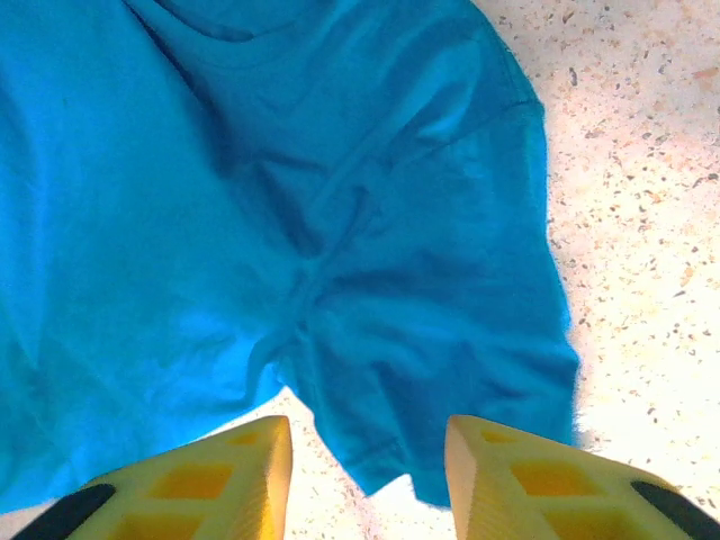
How far are the point at (x=525, y=97) and the point at (x=297, y=462) from each other in mm? Use a full sentence.

The distance from the point at (x=525, y=97) to the point at (x=297, y=462) is 242 mm.

Work out which of the point at (x=329, y=389) and the point at (x=37, y=133) is closer to the camera. Use a full sentence.

Weighing the point at (x=329, y=389) against the point at (x=37, y=133) for camera distance, the nearer is the point at (x=329, y=389).

Find the depth of the point at (x=541, y=212). Measure in mm. Use a full sentence.

Relative to the camera, the point at (x=541, y=212) sits at a depth of 192 mm.

Estimate how far from the lens the point at (x=525, y=97) is. Measure in mm. Use a full sentence.

From the viewpoint of this photo, the point at (x=525, y=97) is 188 mm away.

Can you tell how far the point at (x=297, y=462) is from the camera in mm? Use a full sentence.

Seen from the camera, the point at (x=297, y=462) lies at a depth of 277 mm.

